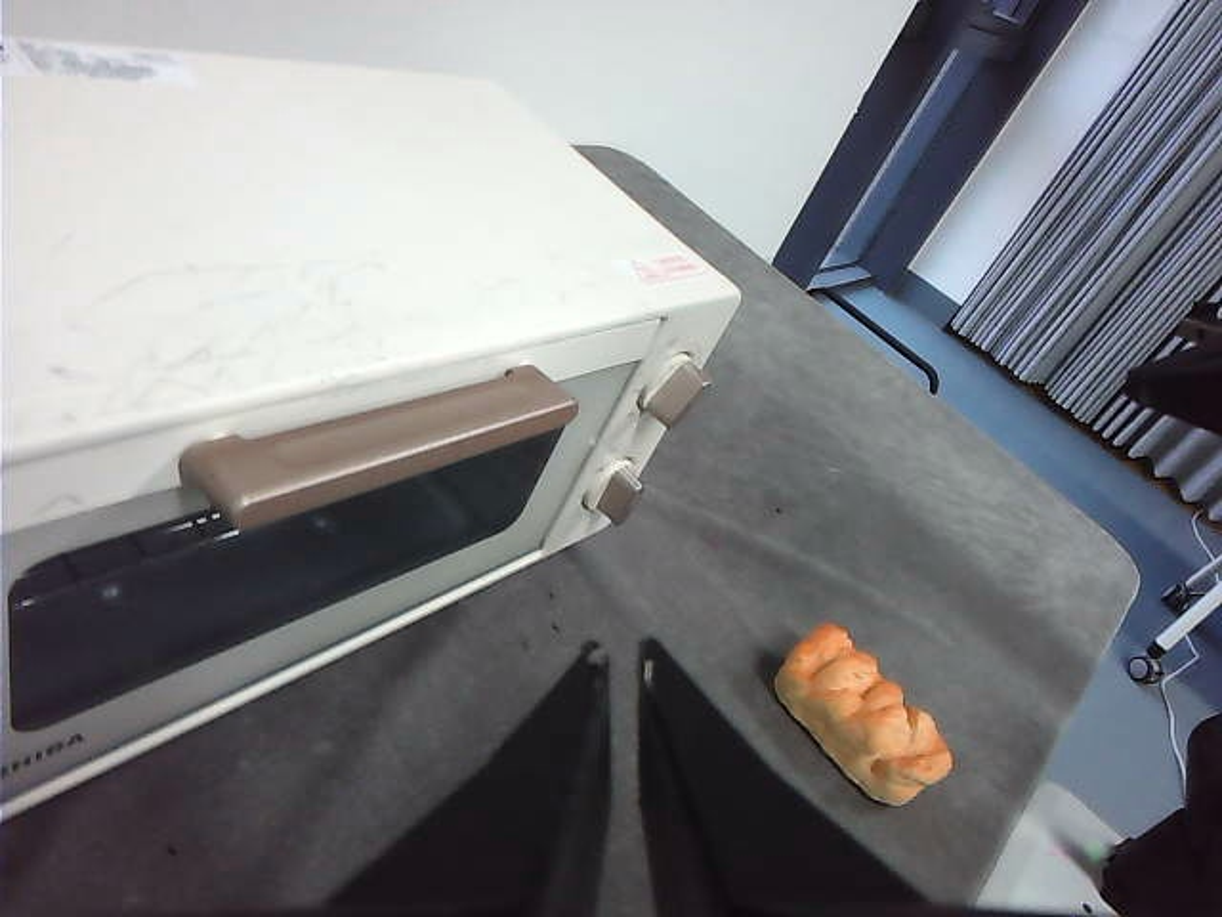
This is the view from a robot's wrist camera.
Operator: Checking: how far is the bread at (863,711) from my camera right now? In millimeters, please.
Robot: 477 millimeters
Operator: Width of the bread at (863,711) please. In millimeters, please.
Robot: 56 millimeters
